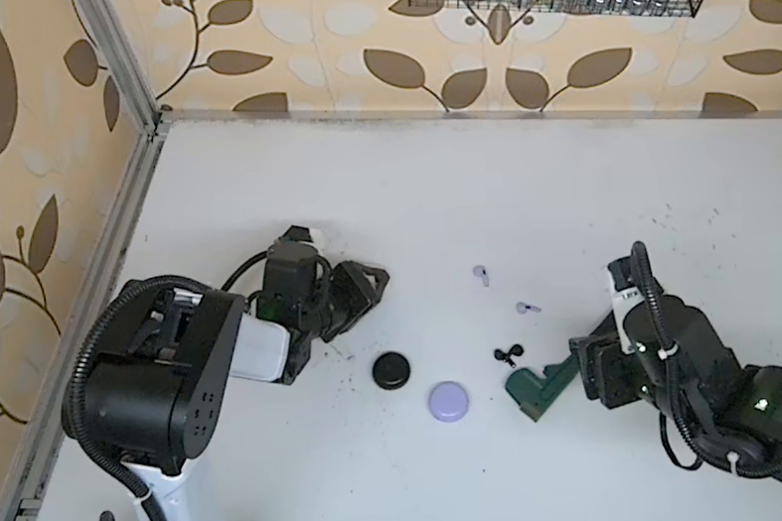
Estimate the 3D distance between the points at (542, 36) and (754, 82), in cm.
36.8
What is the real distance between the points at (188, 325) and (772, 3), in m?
0.940
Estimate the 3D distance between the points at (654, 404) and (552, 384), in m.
0.255
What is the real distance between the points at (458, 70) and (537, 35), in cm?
14.2
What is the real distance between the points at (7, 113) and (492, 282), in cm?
66.0
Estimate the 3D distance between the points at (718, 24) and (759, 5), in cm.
6.3
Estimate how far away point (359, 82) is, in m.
1.206
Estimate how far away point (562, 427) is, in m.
0.904
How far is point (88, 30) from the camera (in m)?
1.090
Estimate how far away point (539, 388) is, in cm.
90.6
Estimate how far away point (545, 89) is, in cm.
122.6
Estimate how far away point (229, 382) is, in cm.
56.4
